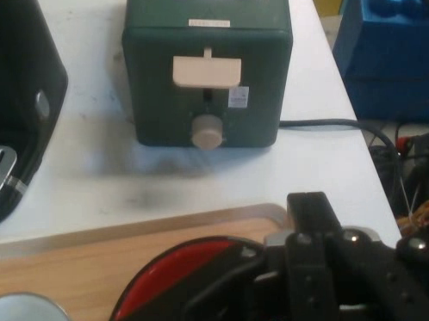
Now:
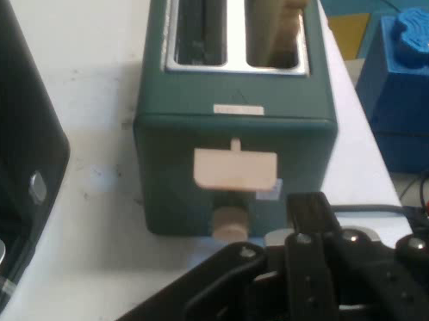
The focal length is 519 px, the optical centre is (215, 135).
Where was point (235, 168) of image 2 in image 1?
[207, 71]
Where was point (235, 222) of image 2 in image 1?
[211, 127]
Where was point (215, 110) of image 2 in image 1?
[190, 24]
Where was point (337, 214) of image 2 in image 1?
[301, 128]
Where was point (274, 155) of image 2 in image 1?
[239, 60]
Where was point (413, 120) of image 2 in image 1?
[387, 68]
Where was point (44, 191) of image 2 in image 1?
[47, 108]
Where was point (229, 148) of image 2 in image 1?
[202, 55]
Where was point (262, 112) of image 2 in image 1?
[229, 25]
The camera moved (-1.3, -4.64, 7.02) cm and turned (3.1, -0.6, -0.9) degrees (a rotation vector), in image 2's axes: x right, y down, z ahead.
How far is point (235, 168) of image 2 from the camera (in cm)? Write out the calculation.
Same point in image 1: (207, 71)
Lens distortion: small
With the camera's turn undone = (207, 71) rotated by (-3.1, 0.6, 0.9) degrees = (213, 99)
Shift in y = 99 − 168 = -69 px
Pixels from centre = 99 − 135 = -36 px
Depth = (focal length × move down − pixels from centre × move ahead) / shift = (519 × (-4.64) − (-36) × 7.02) / (-69) = (-2408.16 − (-252.72)) / (-69) = -2155.44 / (-69) = 31.2 cm
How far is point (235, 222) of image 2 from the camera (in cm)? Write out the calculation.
Same point in image 1: (211, 127)
Lens distortion: small
With the camera's turn undone = (211, 127) rotated by (-3.1, 0.6, 0.9) degrees = (216, 155)
Shift in y = 155 − 222 = -67 px
Pixels from centre = 155 − 135 = 20 px
Depth = (focal length × move down − pixels from centre × move ahead) / shift = (519 × (-4.64) − 20 × 7.02) / (-67) = (-2408.16 − 140.4) / (-67) = -2548.56 / (-67) = 38.0 cm
